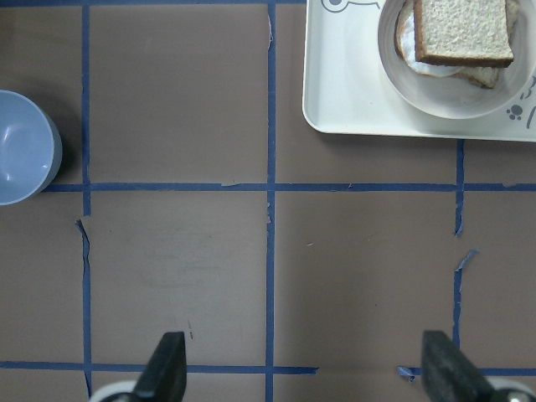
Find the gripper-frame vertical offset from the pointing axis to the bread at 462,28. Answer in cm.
21.3 up
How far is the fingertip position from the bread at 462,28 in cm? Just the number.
40.0
